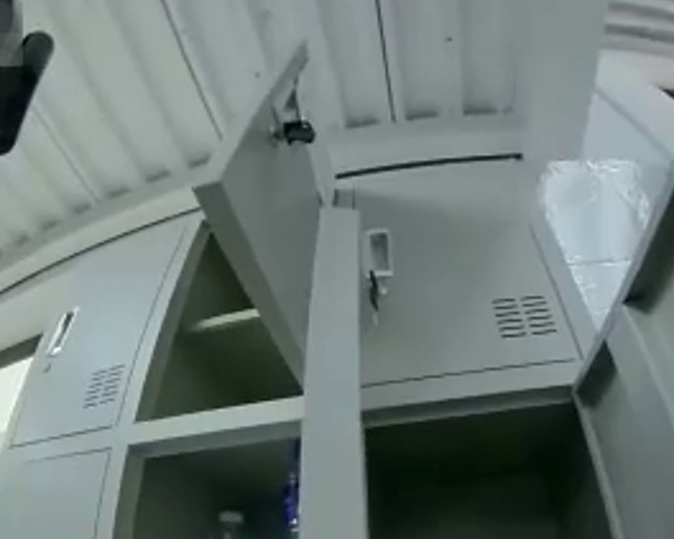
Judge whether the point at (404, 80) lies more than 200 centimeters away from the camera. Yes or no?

no

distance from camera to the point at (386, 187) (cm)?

Its depth is about 70.7 centimeters.

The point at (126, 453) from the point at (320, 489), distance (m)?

They're about 0.440 meters apart.

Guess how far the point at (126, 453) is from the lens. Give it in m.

It's roughly 0.441 meters from the lens.

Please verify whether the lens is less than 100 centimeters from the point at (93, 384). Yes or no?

yes

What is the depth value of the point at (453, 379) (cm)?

It's about 38.7 centimeters away.

